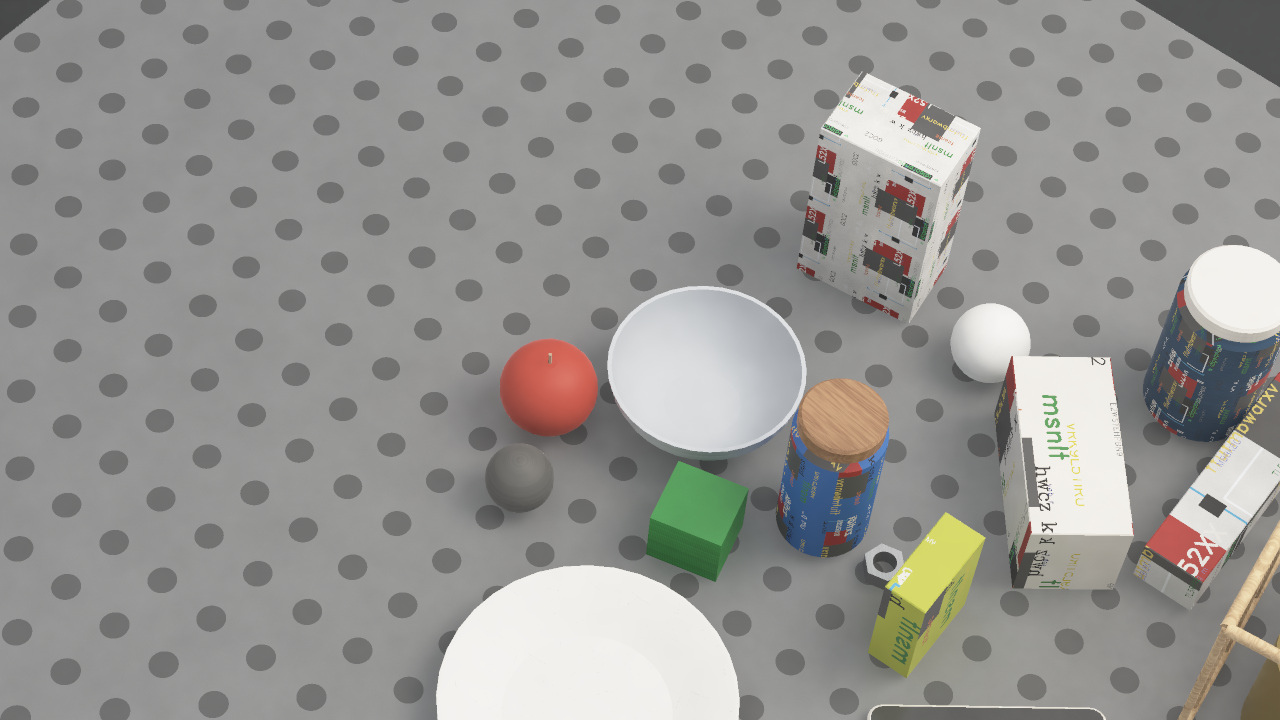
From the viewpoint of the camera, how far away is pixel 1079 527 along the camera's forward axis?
1.831m

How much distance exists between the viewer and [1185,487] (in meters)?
1.941

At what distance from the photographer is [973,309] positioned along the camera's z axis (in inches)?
77.13

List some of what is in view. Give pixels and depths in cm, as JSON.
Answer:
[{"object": "ball", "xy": [989, 341], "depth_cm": 193.9}, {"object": "box", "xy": [886, 196], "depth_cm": 190.8}]

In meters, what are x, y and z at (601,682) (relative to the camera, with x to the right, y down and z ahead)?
(-0.026, 0.214, 1.827)

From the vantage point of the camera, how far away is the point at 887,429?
181.4 centimetres

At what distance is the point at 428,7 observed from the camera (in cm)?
215.0

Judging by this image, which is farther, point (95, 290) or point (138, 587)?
point (95, 290)

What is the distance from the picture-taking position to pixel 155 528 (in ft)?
6.163

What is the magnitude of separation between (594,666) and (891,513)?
0.242 m

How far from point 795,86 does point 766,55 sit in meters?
0.037

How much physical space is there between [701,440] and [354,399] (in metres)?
0.247

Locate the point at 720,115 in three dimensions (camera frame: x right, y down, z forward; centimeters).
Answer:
(6.2, -18.7, 210.6)

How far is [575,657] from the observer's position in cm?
183.6

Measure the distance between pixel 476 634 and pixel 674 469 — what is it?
0.176 meters

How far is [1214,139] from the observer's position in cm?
211.9

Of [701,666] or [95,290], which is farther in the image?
[95,290]
